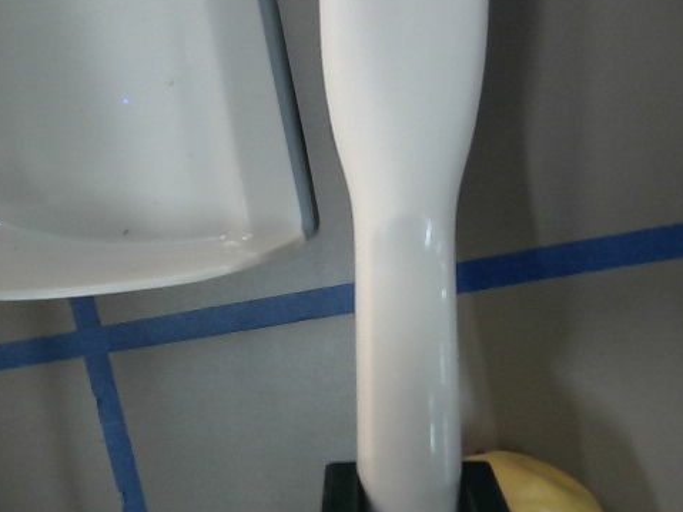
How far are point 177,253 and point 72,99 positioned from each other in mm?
62

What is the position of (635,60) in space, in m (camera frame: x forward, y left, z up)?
(0.184, -0.083, 0.055)

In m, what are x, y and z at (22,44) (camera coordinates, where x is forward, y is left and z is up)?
(0.221, 0.105, 0.070)

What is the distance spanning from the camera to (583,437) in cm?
20.4

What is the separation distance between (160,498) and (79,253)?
9.3 centimetres

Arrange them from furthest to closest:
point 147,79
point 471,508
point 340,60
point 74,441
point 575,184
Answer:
point 74,441, point 147,79, point 575,184, point 340,60, point 471,508

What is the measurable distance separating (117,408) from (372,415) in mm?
130

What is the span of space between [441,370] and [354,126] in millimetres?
60

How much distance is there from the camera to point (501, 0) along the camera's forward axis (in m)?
0.190

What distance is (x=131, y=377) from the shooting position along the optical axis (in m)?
0.236

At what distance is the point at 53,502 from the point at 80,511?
0.011 metres

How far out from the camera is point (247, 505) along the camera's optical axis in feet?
0.768

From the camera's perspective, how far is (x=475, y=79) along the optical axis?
160mm

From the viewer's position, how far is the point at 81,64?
0.219m

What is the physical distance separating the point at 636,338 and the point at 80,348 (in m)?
0.188

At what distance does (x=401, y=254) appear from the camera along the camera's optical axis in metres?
0.148

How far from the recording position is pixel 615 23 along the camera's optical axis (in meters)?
0.184

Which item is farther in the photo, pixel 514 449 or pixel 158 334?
pixel 158 334

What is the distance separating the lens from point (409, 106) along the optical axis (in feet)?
0.495

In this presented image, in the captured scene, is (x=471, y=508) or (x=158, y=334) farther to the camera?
(x=158, y=334)

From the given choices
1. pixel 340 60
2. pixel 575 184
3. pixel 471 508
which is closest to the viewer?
pixel 471 508

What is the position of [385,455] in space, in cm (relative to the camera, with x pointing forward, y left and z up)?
(14.4, -1.0, -4.4)
